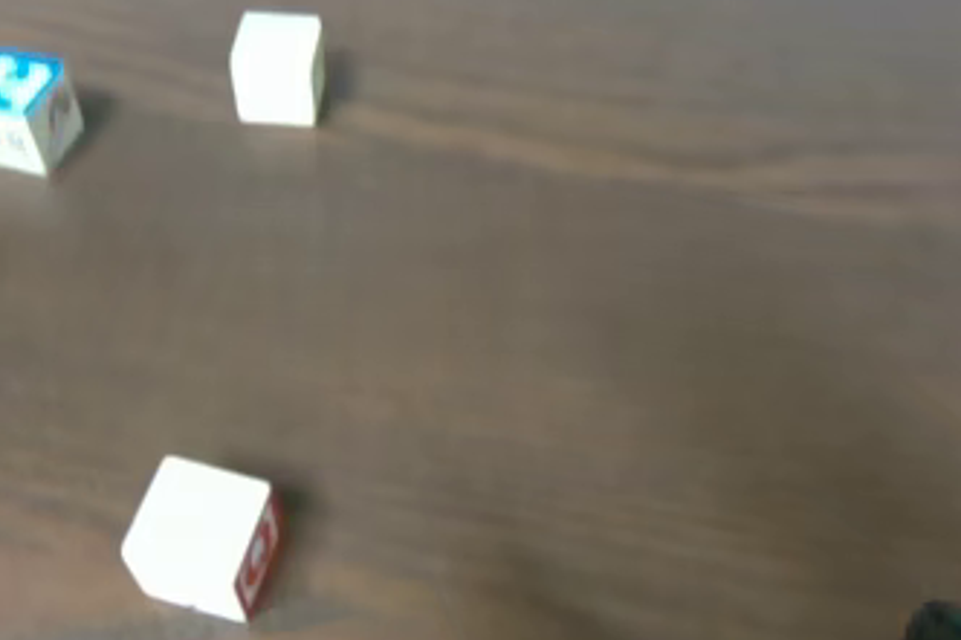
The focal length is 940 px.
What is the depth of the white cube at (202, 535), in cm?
25.0
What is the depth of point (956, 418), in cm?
29.7
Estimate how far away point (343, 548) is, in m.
0.269
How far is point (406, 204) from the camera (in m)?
0.346
